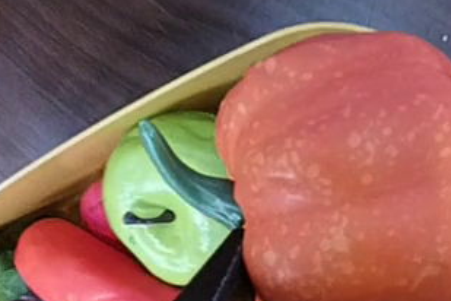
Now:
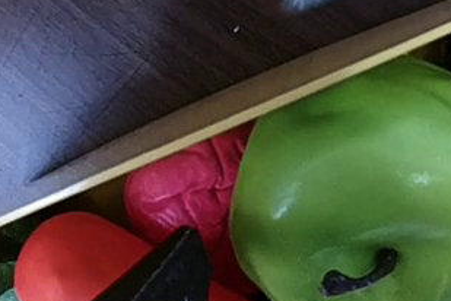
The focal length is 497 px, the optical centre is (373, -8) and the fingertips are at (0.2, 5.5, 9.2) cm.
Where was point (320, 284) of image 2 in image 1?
[122, 218]
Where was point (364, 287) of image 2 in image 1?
[147, 224]
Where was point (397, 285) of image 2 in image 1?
[174, 230]
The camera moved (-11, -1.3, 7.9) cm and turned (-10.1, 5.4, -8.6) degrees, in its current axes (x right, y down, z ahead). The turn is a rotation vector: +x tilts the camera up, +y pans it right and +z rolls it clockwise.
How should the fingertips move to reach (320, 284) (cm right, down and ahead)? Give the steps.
In image 1: (122, 218)
Lens distortion: too large to triangulate
Estimated depth ≈ 8.2 cm
Right of the camera ≈ -1.0 cm
Down from the camera ≈ 5.5 cm
Offset = (right, down, depth) - fingertips = (-1.0, 5.5, 8.2) - (0.2, 5.5, 9.2) = (-1.2, 0.0, -1.0) cm
Between the fingers? yes
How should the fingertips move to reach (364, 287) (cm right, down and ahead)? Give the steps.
In image 1: (147, 224)
Lens distortion: too large to triangulate
Estimated depth ≈ 8.5 cm
Right of the camera ≈ -0.2 cm
Down from the camera ≈ 5.7 cm
Offset = (right, down, depth) - fingertips = (-0.2, 5.7, 8.5) - (0.2, 5.5, 9.2) = (-0.4, 0.2, -0.7) cm
Between the fingers? yes
